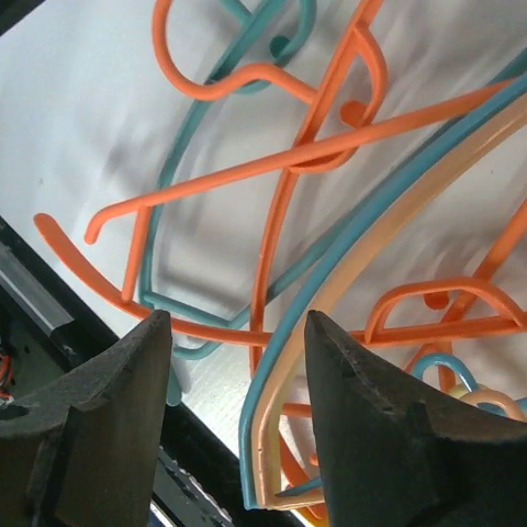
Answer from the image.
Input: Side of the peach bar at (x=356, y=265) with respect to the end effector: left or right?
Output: Right, no doubt.
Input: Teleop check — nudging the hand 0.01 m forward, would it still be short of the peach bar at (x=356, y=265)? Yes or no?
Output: yes
